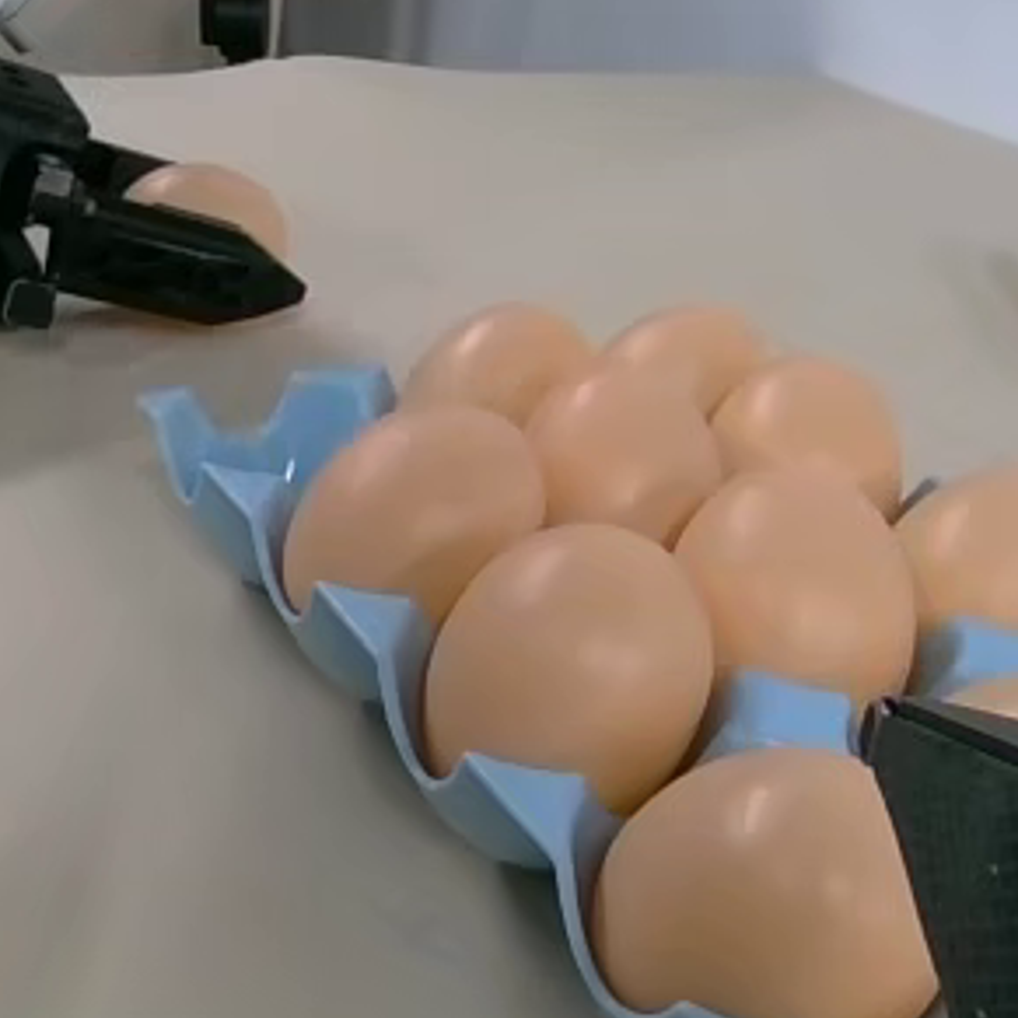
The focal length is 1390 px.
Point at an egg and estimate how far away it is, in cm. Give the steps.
Position in the image: (575, 645)
Edges: (443, 630), (709, 691)
Span in the image = sqrt((709 - 443)**2 + (691 - 630)**2) = 273 px
True span ~ 3.9 cm
Distance = focal length * true span / span in the image = 1390 * 3.9 / 273 = 19.9 cm
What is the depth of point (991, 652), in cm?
21.9
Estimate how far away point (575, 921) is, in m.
0.173
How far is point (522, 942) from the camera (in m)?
0.208
